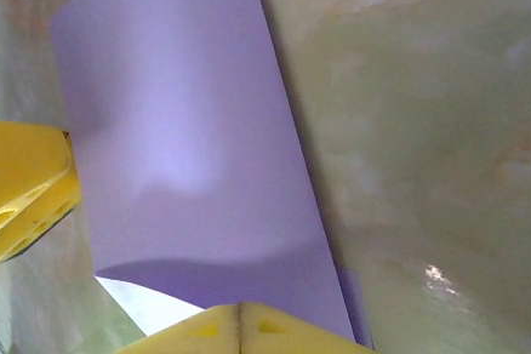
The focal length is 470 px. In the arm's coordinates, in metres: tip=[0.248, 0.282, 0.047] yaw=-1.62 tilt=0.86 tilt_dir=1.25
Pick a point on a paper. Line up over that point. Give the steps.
Paper: at (200, 207)
Spot straight below the gripper: (338, 269)
Gap right in the picture ≈ -0.041 m
Gap up in the picture ≈ 0.007 m
Picture right, in the arm's axes = (cos(yaw), sin(yaw)) = (cos(-1.62), sin(-1.62)) = (-0.049, -0.999)
Picture up, in the arm's axes = (-sin(yaw), cos(yaw)) = (0.999, -0.049)
Move = gap right * picture right + gap up * picture up = -0.041 * (-0.049, -0.999) + 0.007 * (0.999, -0.049) = (0.009, 0.041) m
Target = tip + move = (0.248, 0.282) + (0.009, 0.041) = (0.257, 0.323) m
Length of the move = sqrt(0.009^2 + 0.041^2) = 0.042 m
Lined up before moving (within 0.02 m)? 0.042 >= 0.02, so no
